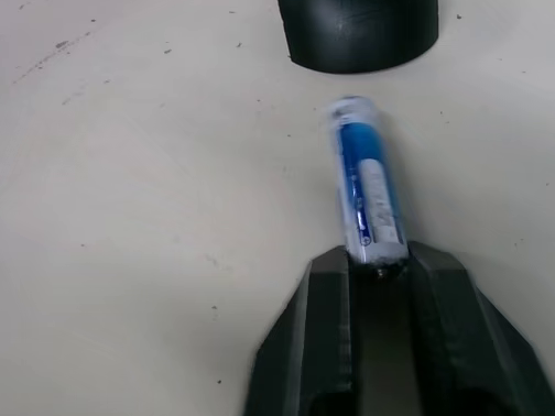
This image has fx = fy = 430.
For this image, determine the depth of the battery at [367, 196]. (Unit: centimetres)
9.7 centimetres
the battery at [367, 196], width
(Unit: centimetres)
1.2 centimetres
